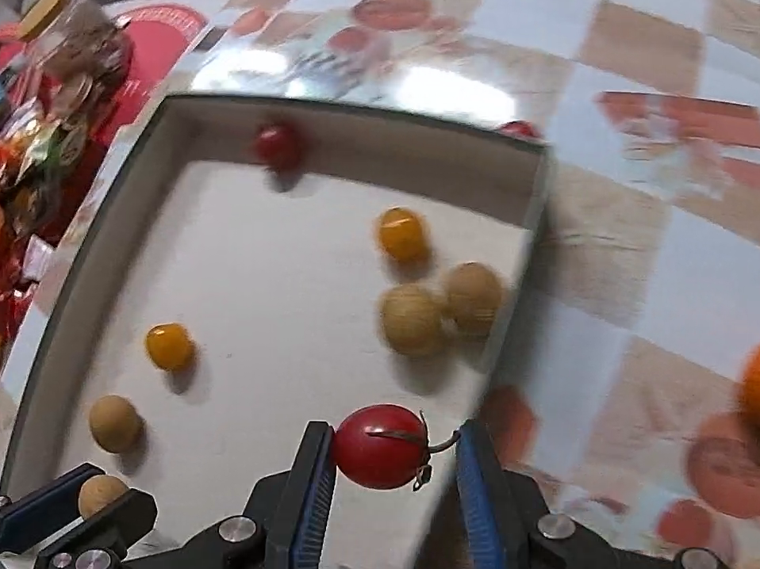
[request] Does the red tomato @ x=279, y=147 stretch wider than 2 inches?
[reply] No.
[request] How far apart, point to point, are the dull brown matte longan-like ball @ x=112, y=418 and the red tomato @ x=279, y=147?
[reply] 5.9 inches.
